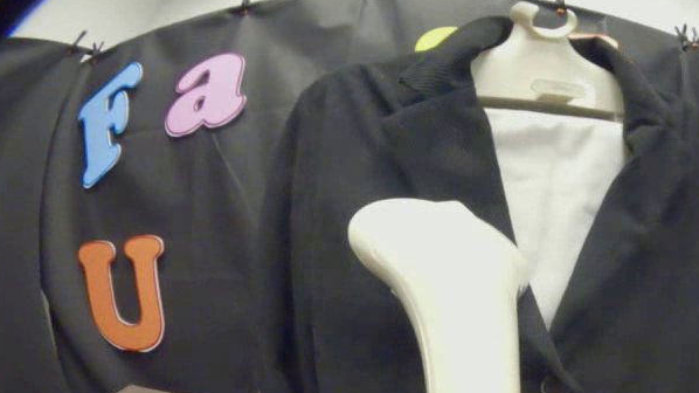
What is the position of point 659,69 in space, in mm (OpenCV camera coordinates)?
(724, -452, 684)

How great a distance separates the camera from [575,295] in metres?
0.200

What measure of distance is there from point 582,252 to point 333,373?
0.196 m

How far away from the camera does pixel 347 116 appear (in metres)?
0.284

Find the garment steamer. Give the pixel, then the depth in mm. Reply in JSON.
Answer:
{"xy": [462, 384], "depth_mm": 95}

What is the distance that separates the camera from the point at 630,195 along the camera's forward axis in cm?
20.9

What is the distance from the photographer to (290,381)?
11.04 inches

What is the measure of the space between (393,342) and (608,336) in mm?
147

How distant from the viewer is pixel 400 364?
0.217 meters

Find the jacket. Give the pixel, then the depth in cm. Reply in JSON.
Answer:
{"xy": [379, 301], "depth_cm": 23.2}

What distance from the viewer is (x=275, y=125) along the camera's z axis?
0.745m

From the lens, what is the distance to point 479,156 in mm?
235

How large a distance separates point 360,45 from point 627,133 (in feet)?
2.076

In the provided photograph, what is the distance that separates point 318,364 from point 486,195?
6.79 inches

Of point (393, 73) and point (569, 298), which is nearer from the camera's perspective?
point (569, 298)

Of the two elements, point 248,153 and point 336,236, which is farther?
point 248,153

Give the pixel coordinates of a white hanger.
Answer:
(542, 74)

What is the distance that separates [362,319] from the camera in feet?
0.764

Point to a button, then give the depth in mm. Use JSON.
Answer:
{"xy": [553, 391], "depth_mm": 183}

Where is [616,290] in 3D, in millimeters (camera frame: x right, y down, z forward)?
(174, 66, 195)

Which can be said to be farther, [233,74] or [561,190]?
[233,74]
